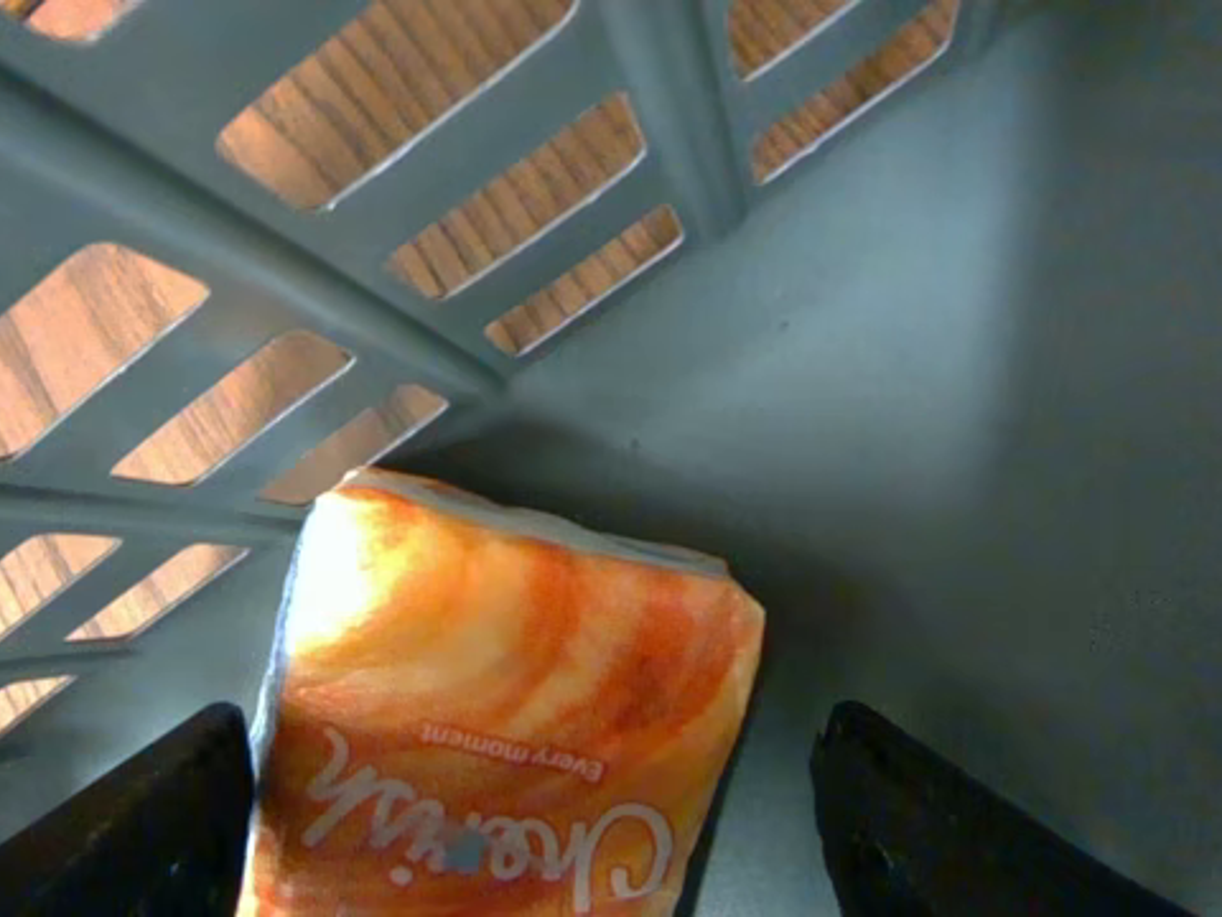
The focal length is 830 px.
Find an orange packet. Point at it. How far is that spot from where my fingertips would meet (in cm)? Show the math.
Where the fingertips would meet: at (517, 753), depth ≈ 9.5 cm
Orange packet: at (515, 661), depth ≈ 8.9 cm
Forward = object depth - fingertip depth = 8.9 - 9.5 = -0.6 cm
Right of the fingertips ≈ 0.0 cm
Down from the fingertips ≈ -1.2 cm
Distance = √(forward² + right² + down²) = √((-0.6)² + 0.0² + (-1.2)²) = 1.3 cm
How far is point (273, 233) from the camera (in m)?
0.064
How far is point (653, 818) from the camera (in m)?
0.092
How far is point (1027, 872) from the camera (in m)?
0.057
